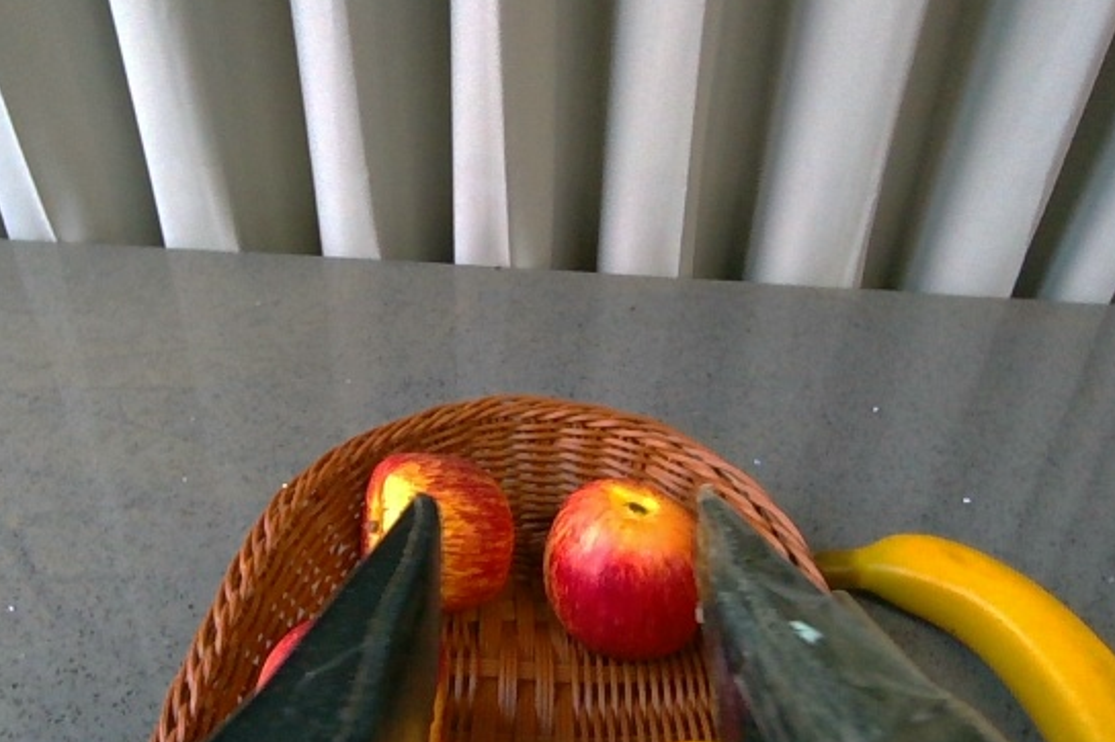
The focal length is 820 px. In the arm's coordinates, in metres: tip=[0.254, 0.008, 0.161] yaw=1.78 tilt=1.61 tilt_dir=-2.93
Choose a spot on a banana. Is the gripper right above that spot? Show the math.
Banana: at (1077, 691)
Where the gripper would land: below the image
Offset right in the image ~ 0.227 m
Offset up in the image ~ 0.138 m
Image right, in the arm's axes = (cos(yaw), sin(yaw)) = (cos(1.78), sin(1.78)) = (-0.208, 0.978)
Image up, in the arm's axes = (-sin(yaw), cos(yaw)) = (-0.978, -0.208)
Move = offset right * image right + offset up * image up = 0.227 * (-0.208, 0.978) + 0.138 * (-0.978, -0.208) = (-0.182, 0.193) m
Goal = tip + move = (0.254, 0.008) + (-0.182, 0.193) = (0.072, 0.201) m
Length of the move = sqrt((-0.182)**2 + 0.193**2) = 0.265 m
Lined up (within 0.02 m)? 0.265 >= 0.02, so no
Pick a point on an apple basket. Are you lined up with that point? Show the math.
Apple basket: at (550, 716)
Where the gripper would land: below the image
Offset right in the image ~ 0.021 m
Offset up in the image ~ 0.139 m
Image right, in the arm's axes = (cos(yaw), sin(yaw)) = (cos(1.78), sin(1.78)) = (-0.208, 0.978)
Image up, in the arm's axes = (-sin(yaw), cos(yaw)) = (-0.978, -0.208)
Move = offset right * image right + offset up * image up = 0.021 * (-0.208, 0.978) + 0.139 * (-0.978, -0.208) = (-0.140, -0.008) m
Goal = tip + move = (0.254, 0.008) + (-0.140, -0.008) = (0.114, 0.000) m
Length of the move = sqrt((-0.140)**2 + (-0.008)**2) = 0.140 m
Lined up (within 0.02 m)? 0.140 >= 0.02, so no
